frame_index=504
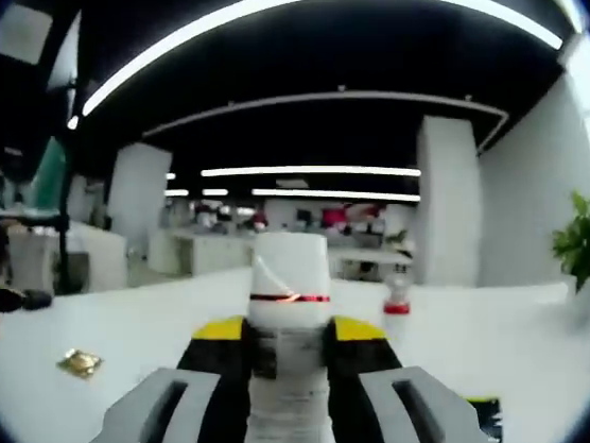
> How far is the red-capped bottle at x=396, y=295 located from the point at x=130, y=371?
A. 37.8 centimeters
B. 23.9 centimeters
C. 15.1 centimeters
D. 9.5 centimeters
A
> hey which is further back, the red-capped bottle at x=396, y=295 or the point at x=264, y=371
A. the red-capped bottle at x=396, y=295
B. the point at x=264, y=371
A
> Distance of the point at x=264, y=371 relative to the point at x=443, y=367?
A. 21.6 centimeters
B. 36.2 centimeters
B
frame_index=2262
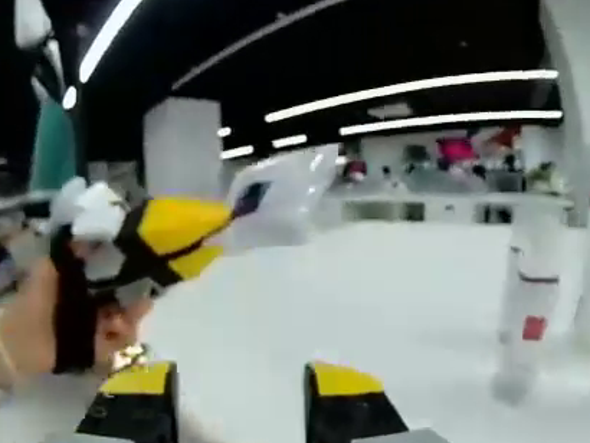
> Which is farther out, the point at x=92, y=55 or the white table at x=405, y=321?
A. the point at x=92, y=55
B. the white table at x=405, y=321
A
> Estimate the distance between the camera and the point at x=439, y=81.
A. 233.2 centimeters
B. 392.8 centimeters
B
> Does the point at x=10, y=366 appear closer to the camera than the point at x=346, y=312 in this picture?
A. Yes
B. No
A
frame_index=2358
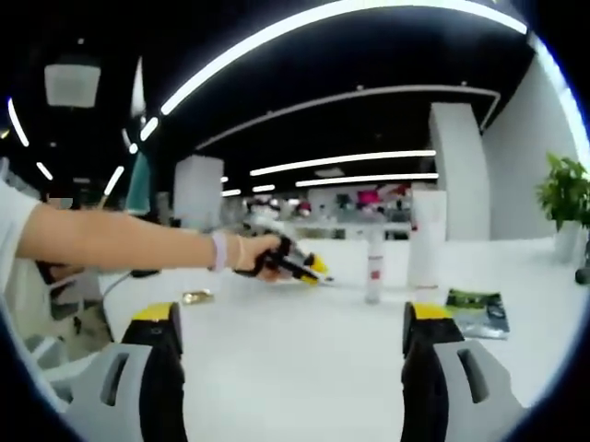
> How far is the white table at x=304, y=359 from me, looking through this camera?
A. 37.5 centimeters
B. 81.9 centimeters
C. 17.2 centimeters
C
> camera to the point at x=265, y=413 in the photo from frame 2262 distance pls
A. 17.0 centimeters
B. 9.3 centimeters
A
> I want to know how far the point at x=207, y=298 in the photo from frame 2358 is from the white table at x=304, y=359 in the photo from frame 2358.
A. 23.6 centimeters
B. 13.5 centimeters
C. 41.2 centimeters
A
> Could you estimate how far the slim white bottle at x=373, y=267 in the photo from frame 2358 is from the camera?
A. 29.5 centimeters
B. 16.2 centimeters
A
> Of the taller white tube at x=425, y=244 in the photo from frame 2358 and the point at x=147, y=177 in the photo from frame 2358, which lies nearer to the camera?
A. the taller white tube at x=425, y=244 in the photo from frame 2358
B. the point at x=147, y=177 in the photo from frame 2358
A
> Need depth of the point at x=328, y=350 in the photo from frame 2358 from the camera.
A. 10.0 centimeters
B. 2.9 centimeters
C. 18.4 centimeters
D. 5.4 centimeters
C
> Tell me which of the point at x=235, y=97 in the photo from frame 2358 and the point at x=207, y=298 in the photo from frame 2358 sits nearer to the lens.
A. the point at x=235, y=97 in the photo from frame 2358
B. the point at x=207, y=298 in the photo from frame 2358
B
